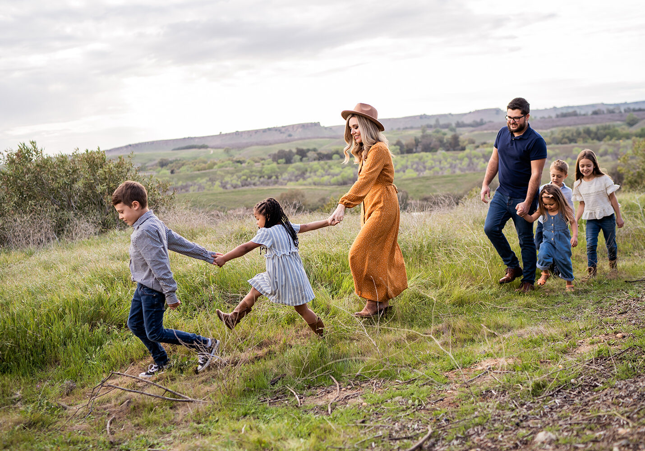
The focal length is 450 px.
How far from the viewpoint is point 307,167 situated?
64250 millimetres

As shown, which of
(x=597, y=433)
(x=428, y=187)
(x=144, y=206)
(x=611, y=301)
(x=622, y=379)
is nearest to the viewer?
(x=597, y=433)

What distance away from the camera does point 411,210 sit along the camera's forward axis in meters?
12.0

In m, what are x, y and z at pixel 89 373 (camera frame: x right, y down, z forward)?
(-2.24, 1.42, 4.32)

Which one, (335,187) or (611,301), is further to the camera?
(335,187)

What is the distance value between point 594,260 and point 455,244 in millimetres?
1978

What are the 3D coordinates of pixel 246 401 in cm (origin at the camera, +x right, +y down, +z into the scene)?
(-61, 139, 357)

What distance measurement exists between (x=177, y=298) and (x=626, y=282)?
563 centimetres

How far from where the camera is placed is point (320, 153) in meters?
77.2

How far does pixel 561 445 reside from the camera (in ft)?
7.63

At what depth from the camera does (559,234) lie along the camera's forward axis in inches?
236

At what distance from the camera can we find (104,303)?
544 cm

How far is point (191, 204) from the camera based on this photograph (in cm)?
1723

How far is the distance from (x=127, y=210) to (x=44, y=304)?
2.52 m

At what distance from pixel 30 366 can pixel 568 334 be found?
5.25 m

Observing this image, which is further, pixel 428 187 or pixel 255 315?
pixel 428 187

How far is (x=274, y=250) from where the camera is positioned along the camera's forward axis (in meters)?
4.16

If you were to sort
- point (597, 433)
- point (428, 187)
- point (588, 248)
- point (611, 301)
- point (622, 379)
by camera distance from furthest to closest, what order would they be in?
point (428, 187) > point (588, 248) > point (611, 301) > point (622, 379) > point (597, 433)

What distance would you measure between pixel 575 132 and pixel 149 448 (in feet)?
291

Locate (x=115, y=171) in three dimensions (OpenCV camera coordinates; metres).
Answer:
(-7.26, -1.90, 15.76)

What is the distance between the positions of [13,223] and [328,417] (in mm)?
13419

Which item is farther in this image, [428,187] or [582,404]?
[428,187]

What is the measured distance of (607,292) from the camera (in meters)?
5.60
